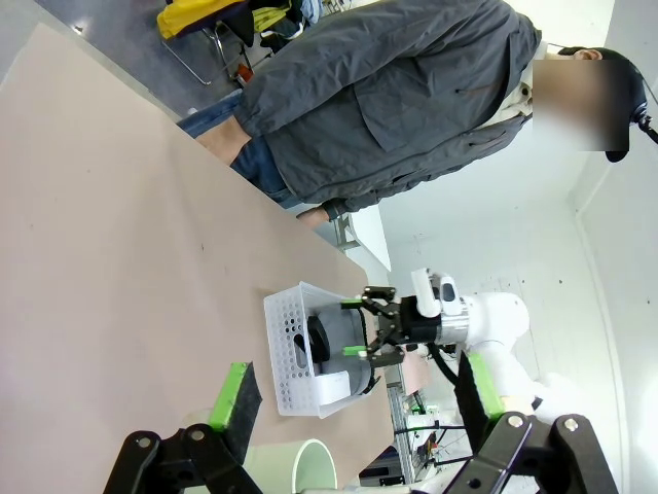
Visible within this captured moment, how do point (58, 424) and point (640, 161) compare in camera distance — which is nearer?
point (58, 424)

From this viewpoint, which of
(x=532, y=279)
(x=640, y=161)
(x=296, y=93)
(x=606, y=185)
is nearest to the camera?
(x=296, y=93)

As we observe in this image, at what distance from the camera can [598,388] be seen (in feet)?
8.834

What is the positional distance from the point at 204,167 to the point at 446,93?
1.533ft

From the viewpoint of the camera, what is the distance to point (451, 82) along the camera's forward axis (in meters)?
0.619

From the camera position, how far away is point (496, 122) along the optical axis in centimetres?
71.6

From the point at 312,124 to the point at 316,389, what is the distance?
0.507m

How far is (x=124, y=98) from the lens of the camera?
38.1 cm

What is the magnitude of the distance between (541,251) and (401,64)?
3.392 m

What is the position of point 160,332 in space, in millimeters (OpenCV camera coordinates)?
(-193, 74, 372)

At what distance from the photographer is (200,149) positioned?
1.721ft

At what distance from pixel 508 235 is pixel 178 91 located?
328.6 centimetres

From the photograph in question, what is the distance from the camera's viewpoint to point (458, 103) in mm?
657

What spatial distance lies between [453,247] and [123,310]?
3763mm

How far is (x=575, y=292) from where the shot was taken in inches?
122.22

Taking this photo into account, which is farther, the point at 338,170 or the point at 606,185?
the point at 606,185

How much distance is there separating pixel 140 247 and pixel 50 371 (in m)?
0.176

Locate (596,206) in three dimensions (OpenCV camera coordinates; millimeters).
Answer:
(2455, -554, 2879)

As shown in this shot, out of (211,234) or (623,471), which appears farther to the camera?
(623,471)

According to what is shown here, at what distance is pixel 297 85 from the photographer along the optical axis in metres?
0.575

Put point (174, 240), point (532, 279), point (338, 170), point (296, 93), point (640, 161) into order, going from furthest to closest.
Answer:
point (532, 279) → point (640, 161) → point (338, 170) → point (296, 93) → point (174, 240)

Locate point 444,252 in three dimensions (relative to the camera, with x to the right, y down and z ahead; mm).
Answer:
(1145, -131, 3816)

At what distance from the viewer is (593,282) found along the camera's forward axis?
3047mm
